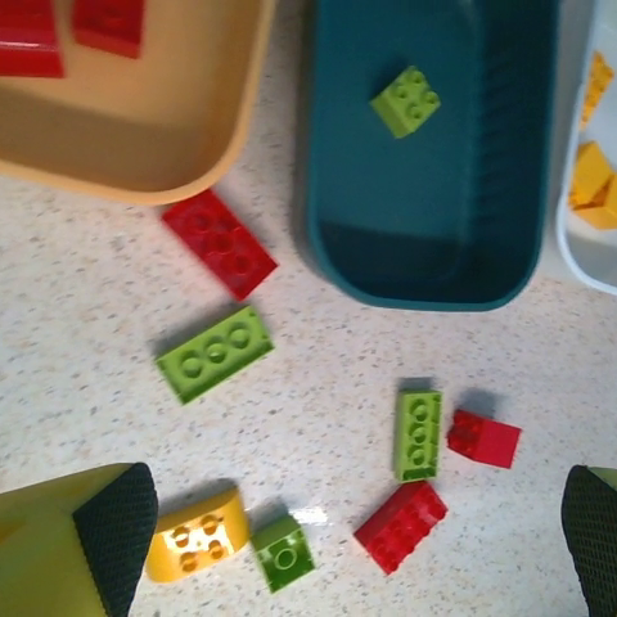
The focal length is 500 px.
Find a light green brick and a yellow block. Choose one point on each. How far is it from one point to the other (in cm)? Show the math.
Light green brick: pixel (405, 106), depth ≈ 32.6 cm
Yellow block: pixel (193, 539), depth ≈ 28.6 cm
Gap in the image plane ≈ 29.4 cm
Depth gap = 32.6 − 28.6 = 4.0 cm
Total distance = √(gap in the image plane² + depth gap²) = √(29.4² + 4.0²) = 29.7 cm
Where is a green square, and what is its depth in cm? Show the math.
Position in the image: (282, 549)
Opposite edges: (269, 526), (296, 579)
Span in the image = √((296 − 269)² + (579 − 526)²) = 59 px
Real span ≈ 3.7 cm
Depth = focal length × real span ÷ span in the image = 500 × 3.7 ÷ 59 = 31.4 cm
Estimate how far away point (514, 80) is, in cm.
34.5
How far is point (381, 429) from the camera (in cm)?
35.8
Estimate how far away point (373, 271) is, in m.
0.34
